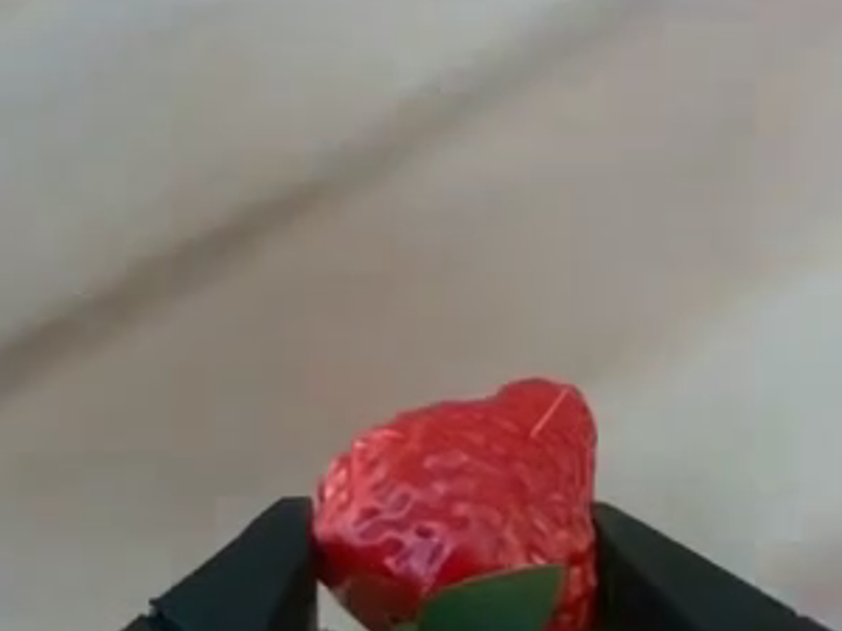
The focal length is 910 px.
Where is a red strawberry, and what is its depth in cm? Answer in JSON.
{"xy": [453, 497], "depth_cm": 8.8}
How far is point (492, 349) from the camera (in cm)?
13.0
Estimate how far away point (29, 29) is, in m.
0.12
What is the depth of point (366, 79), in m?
0.12
